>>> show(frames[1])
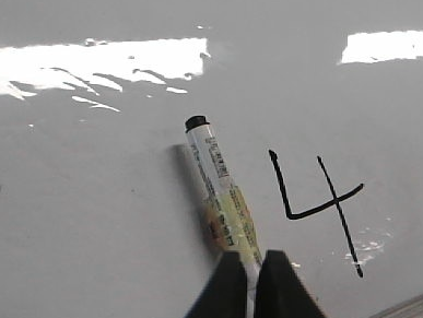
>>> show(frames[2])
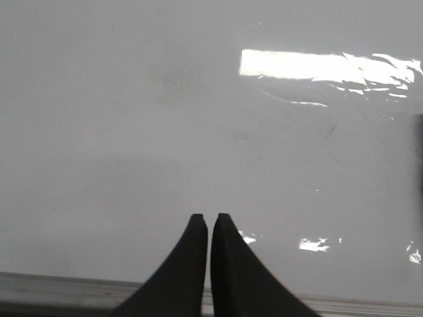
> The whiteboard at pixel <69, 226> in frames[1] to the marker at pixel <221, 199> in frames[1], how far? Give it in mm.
Roughly 83 millimeters.
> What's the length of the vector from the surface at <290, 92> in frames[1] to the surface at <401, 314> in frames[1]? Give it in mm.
It comes to 172 millimeters.
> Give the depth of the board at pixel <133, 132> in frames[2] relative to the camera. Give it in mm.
Estimated at 251 millimeters.
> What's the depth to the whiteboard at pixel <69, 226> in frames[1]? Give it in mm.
It's roughly 285 millimeters from the lens.
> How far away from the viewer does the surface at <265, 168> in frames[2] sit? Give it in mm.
Roughly 251 millimeters.
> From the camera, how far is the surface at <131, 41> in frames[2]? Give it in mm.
It's about 262 millimeters away.
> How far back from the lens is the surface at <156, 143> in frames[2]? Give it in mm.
About 250 millimeters.
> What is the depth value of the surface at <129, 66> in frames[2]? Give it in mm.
Approximately 258 millimeters.
